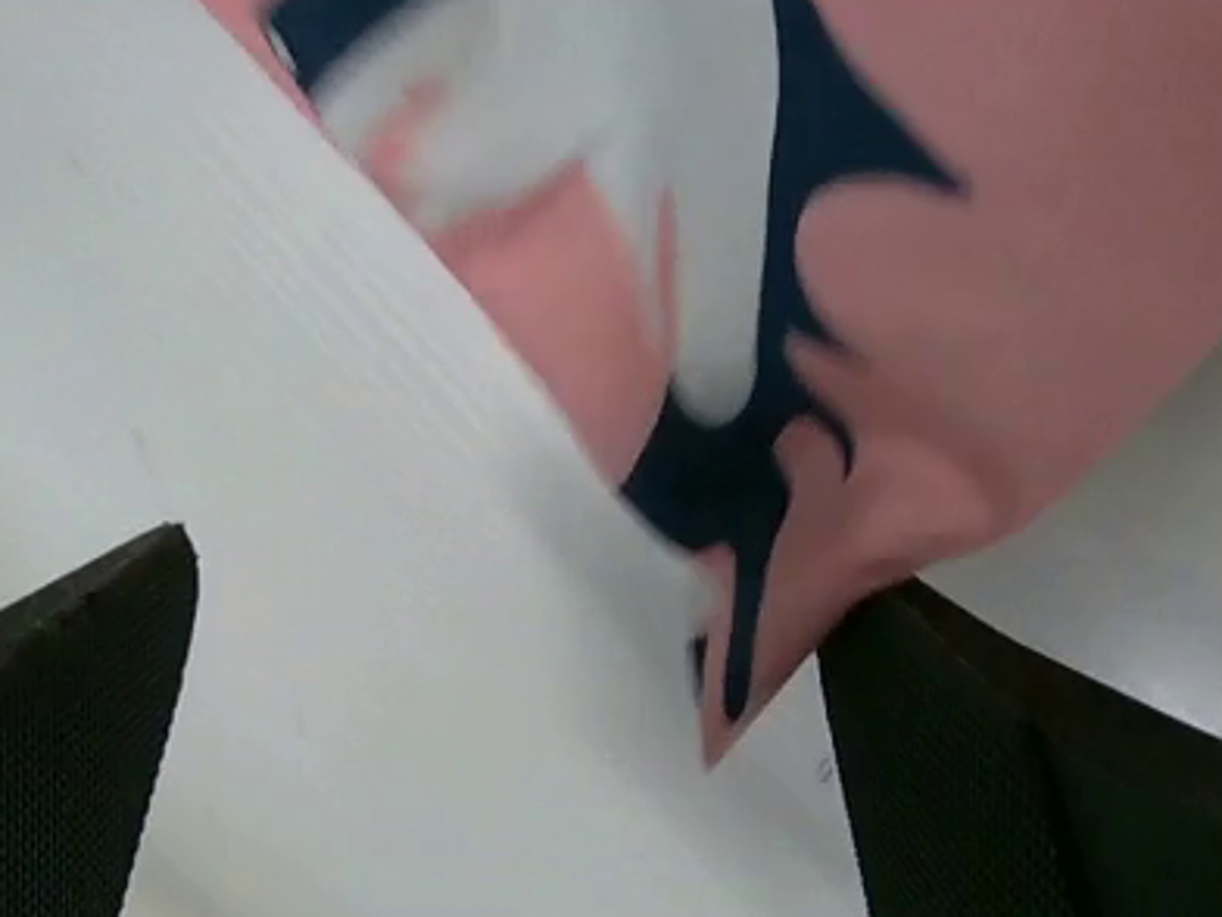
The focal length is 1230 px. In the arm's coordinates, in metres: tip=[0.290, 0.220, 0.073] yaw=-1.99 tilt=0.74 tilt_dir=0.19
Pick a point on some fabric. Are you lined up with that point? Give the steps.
Fabric: pixel (865, 51)
Spot straight below the gripper: (614, 475)
Error right in the image ≈ 0.036 m
Error up in the image ≈ 0.060 m
Image right, in the arm's axes = (cos(yaw), sin(yaw)) = (cos(-1.99), sin(-1.99)) = (-0.407, -0.913)
Image up, in the arm's axes = (-sin(yaw), cos(yaw)) = (0.913, -0.407)
Move = error right × image right + error up × image up = 0.036 × (-0.407, -0.913) + 0.060 × (0.913, -0.407) = (0.040, -0.057) m
New position = tip + move = (0.290, 0.220) + (0.040, -0.057) = (0.330, 0.163) m
Distance to move = √(0.040² + (-0.057)²) = 0.070 m
Lined up (within 0.02 m)? 0.070 ≥ 0.02, so no
